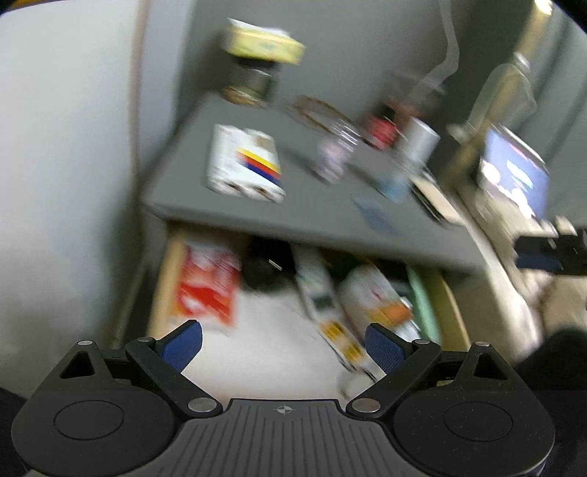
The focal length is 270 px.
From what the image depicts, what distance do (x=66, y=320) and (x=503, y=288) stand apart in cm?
70.7

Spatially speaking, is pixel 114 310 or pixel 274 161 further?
pixel 114 310

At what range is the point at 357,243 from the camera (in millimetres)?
289

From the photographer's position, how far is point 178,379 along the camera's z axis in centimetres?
7.2

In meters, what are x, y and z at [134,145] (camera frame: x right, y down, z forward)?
(-0.279, -0.238, 0.444)

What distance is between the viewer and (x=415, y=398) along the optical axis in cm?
6.1

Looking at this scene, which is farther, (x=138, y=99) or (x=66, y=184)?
(x=138, y=99)

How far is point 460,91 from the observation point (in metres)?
0.389

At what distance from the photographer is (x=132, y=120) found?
1.308ft

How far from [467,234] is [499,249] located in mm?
108

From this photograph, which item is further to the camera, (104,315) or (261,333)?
(104,315)

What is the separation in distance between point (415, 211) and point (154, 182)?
0.351m

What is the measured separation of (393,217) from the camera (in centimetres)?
34.0

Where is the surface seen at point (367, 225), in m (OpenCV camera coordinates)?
(0.104, -0.051, 0.311)

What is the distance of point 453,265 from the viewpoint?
32.2 centimetres

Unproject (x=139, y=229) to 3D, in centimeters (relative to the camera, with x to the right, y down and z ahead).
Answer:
(-32.7, -9.2, 58.4)

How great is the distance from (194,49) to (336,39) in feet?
0.951

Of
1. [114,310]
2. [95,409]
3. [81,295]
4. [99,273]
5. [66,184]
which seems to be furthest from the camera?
[114,310]

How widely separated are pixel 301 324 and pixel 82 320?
13.75 inches

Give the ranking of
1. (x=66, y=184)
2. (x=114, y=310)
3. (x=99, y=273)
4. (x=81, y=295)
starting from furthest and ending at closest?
1. (x=114, y=310)
2. (x=99, y=273)
3. (x=81, y=295)
4. (x=66, y=184)

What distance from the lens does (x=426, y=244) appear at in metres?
0.323

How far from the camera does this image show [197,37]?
0.389m

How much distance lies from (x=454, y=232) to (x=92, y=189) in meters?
0.560
